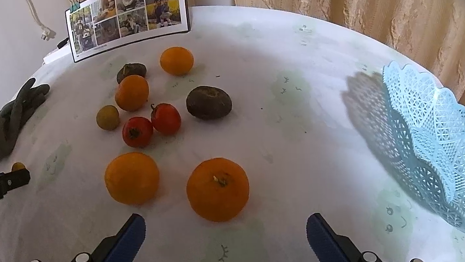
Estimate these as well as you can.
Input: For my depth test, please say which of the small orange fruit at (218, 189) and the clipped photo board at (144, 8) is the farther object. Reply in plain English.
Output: Of the small orange fruit at (218, 189) and the clipped photo board at (144, 8), the more distant from the viewpoint is the clipped photo board.
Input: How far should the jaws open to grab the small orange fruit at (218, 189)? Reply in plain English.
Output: The span of the small orange fruit at (218, 189) from edge to edge is 1.4 inches.
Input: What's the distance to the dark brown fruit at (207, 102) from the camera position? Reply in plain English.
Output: The dark brown fruit at (207, 102) sits 6.5 inches from the camera.
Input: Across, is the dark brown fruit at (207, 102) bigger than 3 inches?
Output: No.
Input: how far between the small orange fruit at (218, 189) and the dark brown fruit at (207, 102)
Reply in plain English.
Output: The real-world distance between the small orange fruit at (218, 189) and the dark brown fruit at (207, 102) is approximately 3.4 inches.
